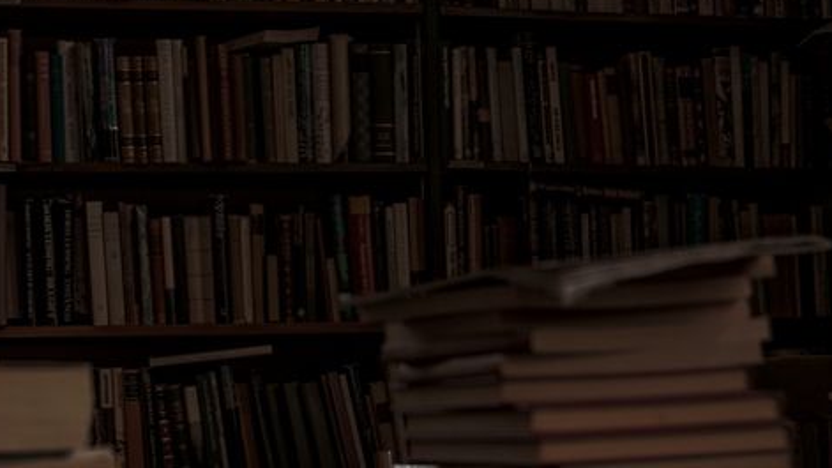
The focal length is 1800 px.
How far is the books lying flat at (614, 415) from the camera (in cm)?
109.2
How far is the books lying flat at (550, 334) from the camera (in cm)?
110.1
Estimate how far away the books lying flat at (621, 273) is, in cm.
109.2
